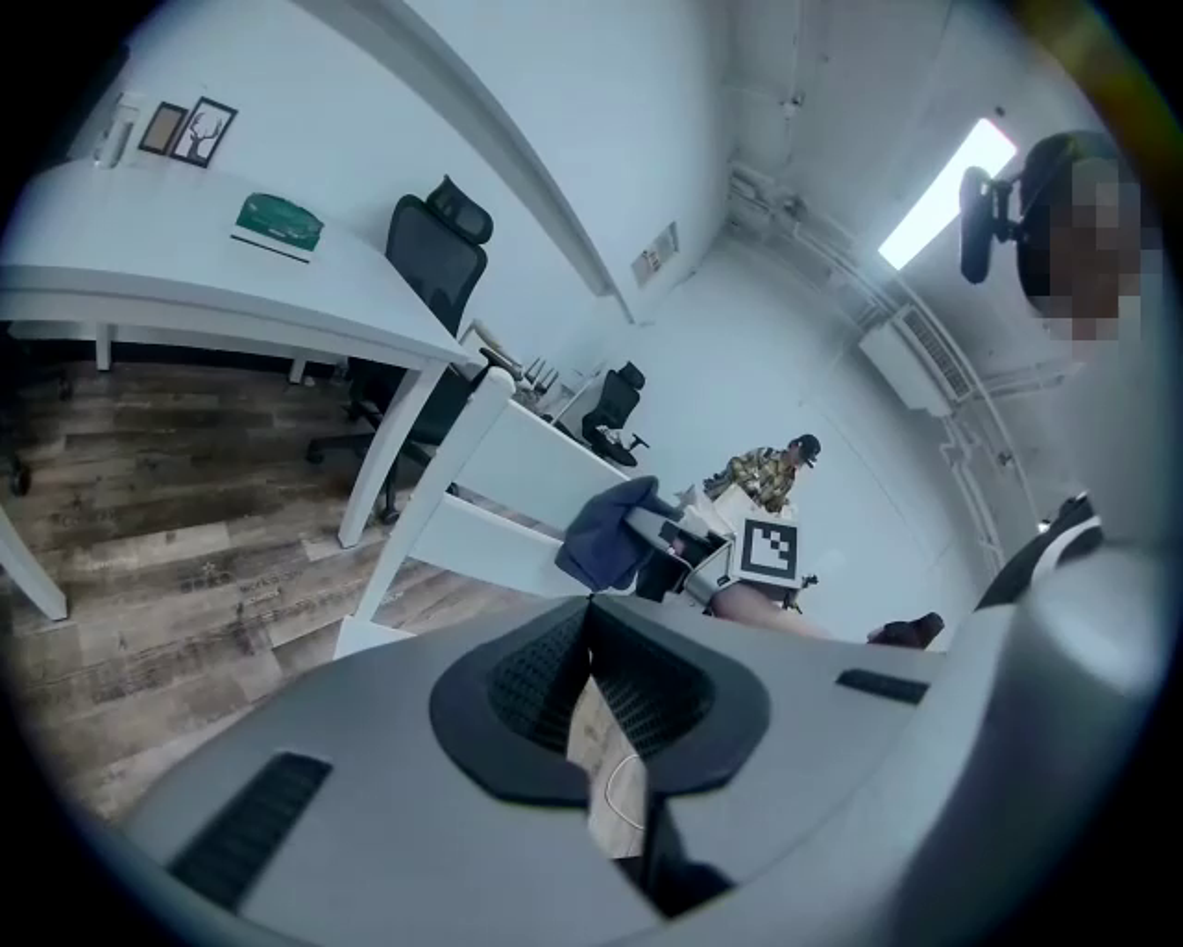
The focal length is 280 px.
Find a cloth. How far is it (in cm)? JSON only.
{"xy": [601, 553], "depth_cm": 32.6}
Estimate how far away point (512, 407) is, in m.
0.24
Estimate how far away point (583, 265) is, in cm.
178.9
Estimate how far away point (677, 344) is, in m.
2.67
